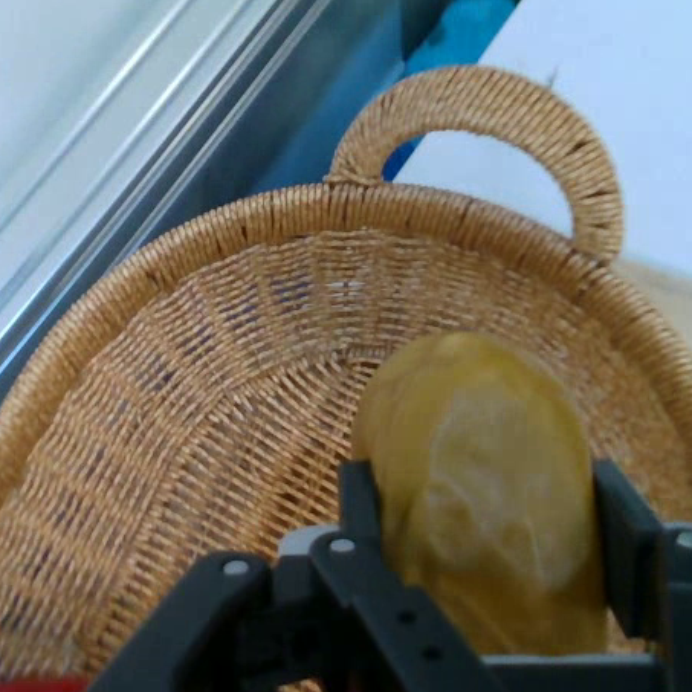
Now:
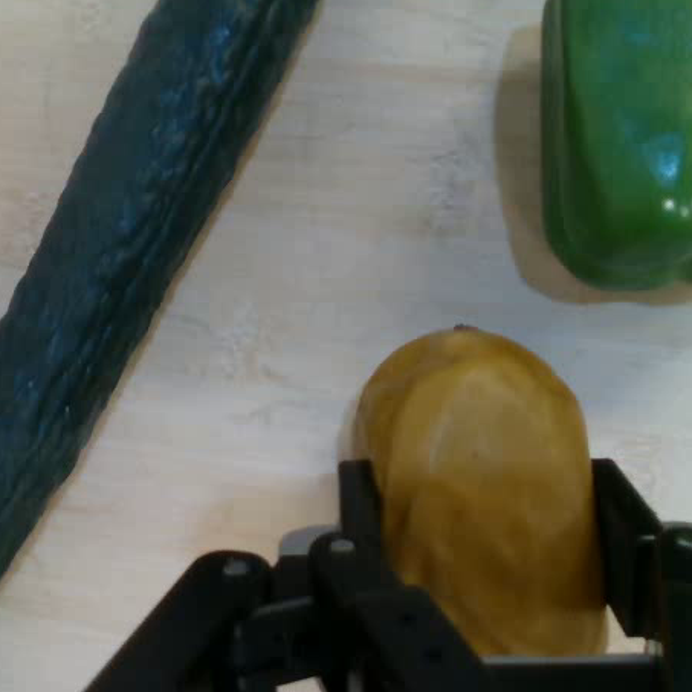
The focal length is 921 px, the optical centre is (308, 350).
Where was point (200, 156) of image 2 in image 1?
out of view
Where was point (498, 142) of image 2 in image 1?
out of view
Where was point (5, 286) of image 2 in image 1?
out of view
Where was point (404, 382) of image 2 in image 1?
moved
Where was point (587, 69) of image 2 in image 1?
out of view
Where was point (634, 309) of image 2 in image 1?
out of view
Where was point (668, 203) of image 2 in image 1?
out of view
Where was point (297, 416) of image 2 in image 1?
out of view
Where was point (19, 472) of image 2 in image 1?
out of view
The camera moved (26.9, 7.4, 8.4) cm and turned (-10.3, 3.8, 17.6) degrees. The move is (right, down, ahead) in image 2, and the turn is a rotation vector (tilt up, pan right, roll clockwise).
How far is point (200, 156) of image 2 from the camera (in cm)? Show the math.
Same point in image 1: out of view, so can't triangulate
Depth by eye ≈ 24.8 cm
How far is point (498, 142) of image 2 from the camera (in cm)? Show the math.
Same point in image 1: out of view, so can't triangulate
Depth by eye ≈ 26.8 cm
